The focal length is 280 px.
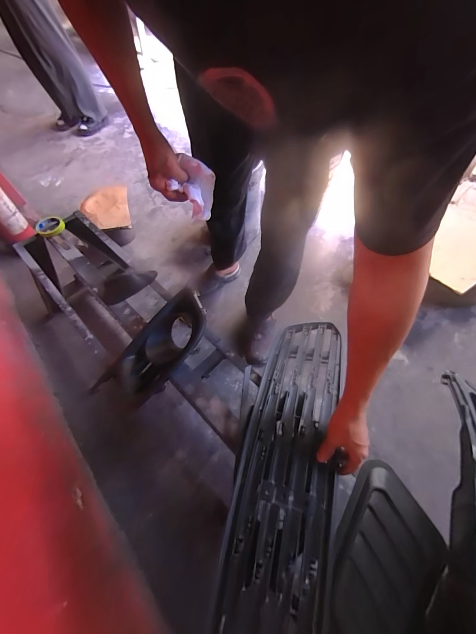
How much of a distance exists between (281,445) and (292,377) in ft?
0.456

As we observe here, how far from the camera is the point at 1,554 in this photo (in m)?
0.503

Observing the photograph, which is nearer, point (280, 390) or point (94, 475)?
point (280, 390)

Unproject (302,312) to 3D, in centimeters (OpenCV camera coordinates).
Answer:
(26.6, -2.0, 115.4)

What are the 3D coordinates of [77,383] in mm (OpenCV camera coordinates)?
(-611, 253, 1064)

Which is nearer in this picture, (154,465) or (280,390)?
(280,390)

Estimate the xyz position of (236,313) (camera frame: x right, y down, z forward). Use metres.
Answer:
(-0.005, -0.014, 1.199)

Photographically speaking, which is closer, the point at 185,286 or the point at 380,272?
the point at 380,272

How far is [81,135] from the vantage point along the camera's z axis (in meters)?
2.000

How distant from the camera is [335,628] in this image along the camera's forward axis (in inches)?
16.91

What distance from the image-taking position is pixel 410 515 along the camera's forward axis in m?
0.500

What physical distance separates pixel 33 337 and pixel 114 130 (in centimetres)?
170.4

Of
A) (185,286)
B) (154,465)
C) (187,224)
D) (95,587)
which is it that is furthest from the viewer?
(187,224)

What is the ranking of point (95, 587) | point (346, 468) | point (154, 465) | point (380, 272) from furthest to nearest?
point (154, 465) → point (95, 587) → point (346, 468) → point (380, 272)

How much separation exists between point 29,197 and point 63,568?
1.744 metres

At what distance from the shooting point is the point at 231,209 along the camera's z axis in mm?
892

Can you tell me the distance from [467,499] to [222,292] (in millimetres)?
974

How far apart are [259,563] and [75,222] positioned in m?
1.269

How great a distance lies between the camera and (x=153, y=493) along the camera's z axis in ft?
2.753

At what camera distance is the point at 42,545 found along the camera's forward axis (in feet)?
1.893

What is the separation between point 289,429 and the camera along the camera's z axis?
541 mm

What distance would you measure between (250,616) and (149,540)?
481 mm

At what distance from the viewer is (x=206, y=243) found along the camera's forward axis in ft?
4.601
